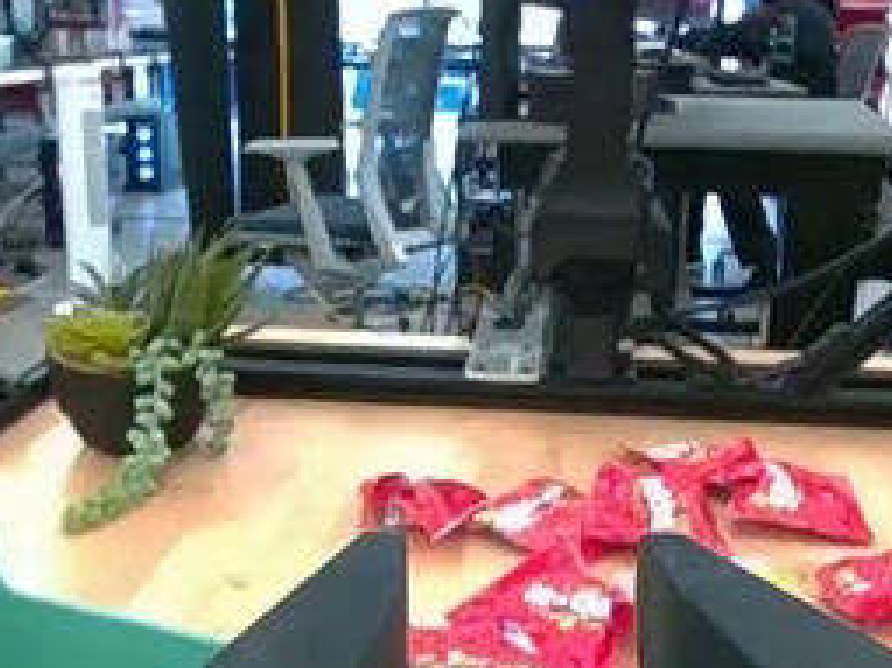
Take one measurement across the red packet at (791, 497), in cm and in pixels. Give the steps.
Actual size ≈ 6.4 cm
Edge pixels: (738, 485), (861, 513)
Size in pixels = sqrt((861 - 738)^2 + (513 - 485)^2) = 126 px
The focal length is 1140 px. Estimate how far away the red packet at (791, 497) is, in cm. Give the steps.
Depth = focal length * actual size / size in pixels = 1140 * 6.4 / 126 = 57.9 cm
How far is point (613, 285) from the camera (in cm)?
74.5
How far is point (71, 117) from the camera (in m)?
3.98
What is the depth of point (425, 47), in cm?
328.1
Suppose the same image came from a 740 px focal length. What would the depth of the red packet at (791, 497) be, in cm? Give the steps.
Depth = focal length * actual size / size in pixels = 740 * 6.4 / 126 = 37.6 cm
